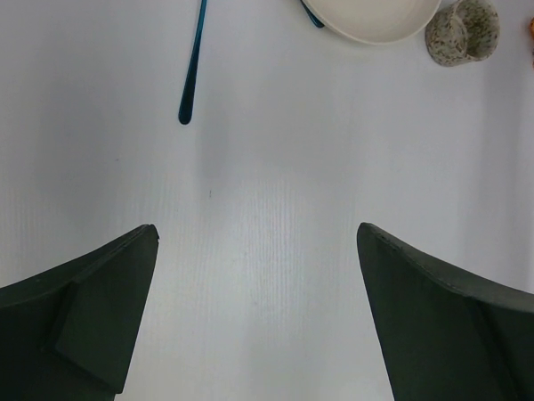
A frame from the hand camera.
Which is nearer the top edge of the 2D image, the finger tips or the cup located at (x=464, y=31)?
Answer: the cup located at (x=464, y=31)
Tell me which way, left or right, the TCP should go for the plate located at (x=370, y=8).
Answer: right
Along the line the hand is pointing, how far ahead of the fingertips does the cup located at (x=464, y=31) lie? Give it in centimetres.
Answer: 32.6 centimetres
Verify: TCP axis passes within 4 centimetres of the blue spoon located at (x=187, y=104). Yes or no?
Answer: no
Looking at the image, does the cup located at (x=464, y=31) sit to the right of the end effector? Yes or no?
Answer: yes
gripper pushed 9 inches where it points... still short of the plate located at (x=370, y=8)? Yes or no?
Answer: yes
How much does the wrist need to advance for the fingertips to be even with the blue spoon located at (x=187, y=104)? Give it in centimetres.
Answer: 17.4 centimetres
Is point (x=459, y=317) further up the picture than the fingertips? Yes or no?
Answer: no
